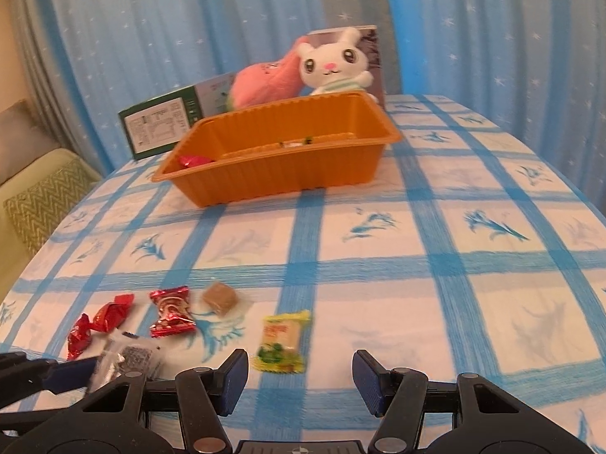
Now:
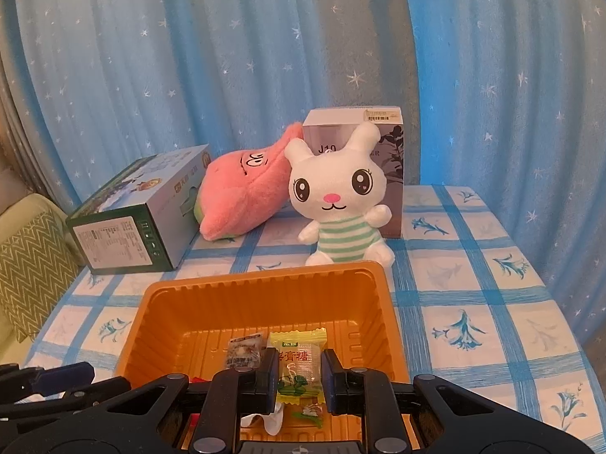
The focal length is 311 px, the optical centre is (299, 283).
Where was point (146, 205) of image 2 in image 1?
[193, 87]
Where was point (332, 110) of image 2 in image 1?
[328, 28]
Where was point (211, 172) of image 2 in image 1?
[240, 75]
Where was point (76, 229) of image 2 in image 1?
[127, 118]
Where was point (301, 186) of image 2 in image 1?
[309, 63]
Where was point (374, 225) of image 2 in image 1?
[361, 85]
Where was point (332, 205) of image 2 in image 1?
[331, 71]
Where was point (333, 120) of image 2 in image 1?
[328, 31]
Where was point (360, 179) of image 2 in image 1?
[349, 54]
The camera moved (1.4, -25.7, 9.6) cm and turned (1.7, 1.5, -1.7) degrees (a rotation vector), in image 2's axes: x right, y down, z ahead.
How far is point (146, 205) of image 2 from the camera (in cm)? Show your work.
In image 1: (193, 87)
Lens distortion: too large to triangulate
Depth by eye: about 39.3 cm
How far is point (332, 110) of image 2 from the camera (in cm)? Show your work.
In image 1: (328, 28)
Lens distortion: too large to triangulate
Depth by eye: about 39.3 cm
